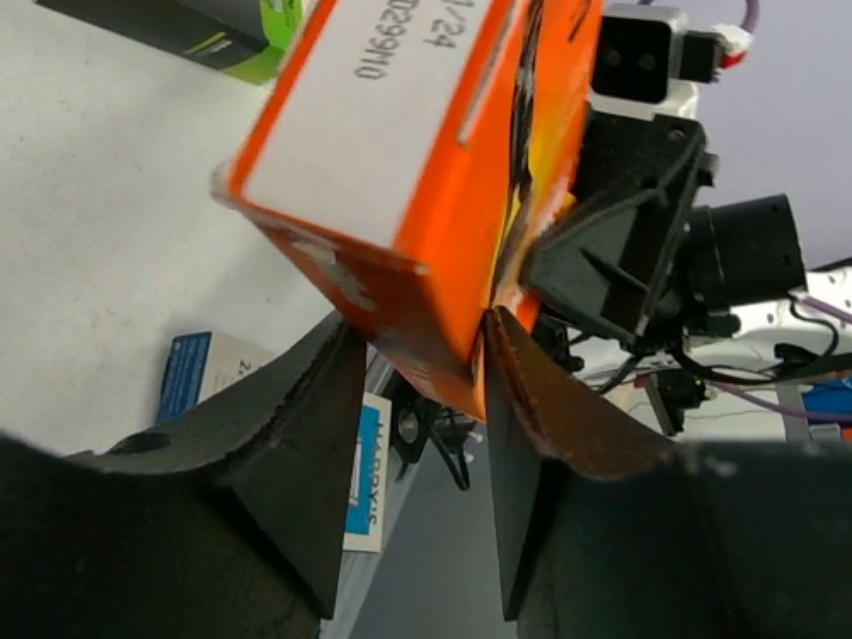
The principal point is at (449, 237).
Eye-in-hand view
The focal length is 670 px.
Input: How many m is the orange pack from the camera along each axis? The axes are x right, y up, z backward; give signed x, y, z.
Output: (-0.005, 0.009, -0.082)
